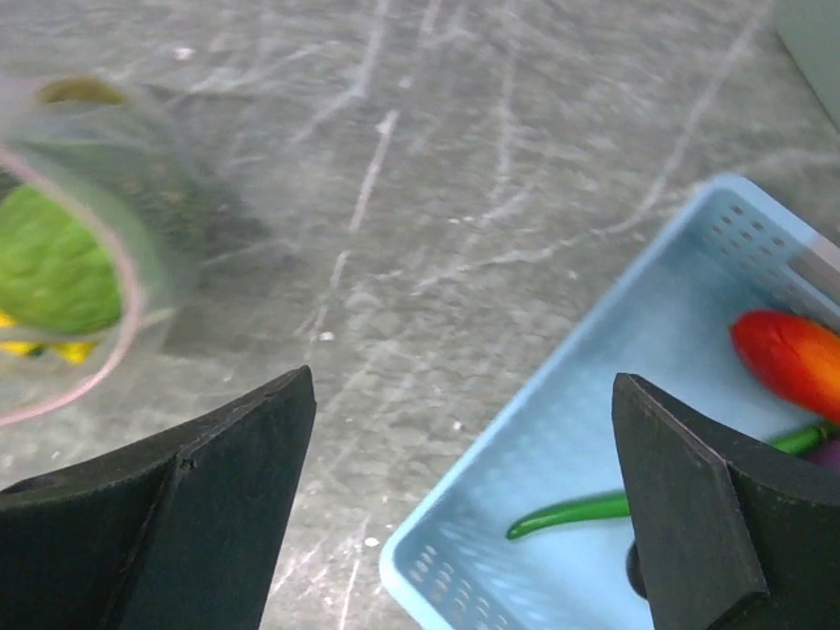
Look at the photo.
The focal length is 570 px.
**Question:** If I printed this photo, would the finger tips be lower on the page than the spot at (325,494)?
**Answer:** no

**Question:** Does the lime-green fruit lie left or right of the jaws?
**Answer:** left

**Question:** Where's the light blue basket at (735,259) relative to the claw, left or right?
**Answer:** right

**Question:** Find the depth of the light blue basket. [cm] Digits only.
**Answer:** 37.0

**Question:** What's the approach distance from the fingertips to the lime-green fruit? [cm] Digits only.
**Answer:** 10.2

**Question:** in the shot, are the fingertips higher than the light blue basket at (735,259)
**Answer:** no

